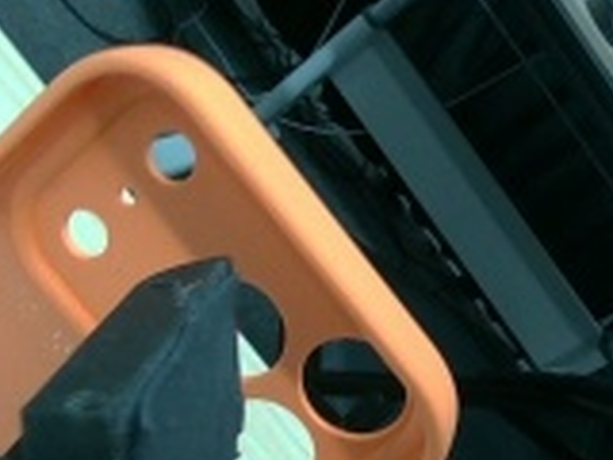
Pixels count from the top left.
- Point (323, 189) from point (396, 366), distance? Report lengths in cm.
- roughly 178 cm
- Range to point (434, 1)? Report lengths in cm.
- roughly 169 cm
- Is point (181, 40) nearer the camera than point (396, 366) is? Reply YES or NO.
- NO
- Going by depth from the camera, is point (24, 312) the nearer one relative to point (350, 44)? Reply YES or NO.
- YES
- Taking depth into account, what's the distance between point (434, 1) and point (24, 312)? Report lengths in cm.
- roughly 165 cm
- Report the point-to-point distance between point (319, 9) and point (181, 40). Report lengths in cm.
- roughly 29 cm
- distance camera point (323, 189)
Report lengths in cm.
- roughly 189 cm
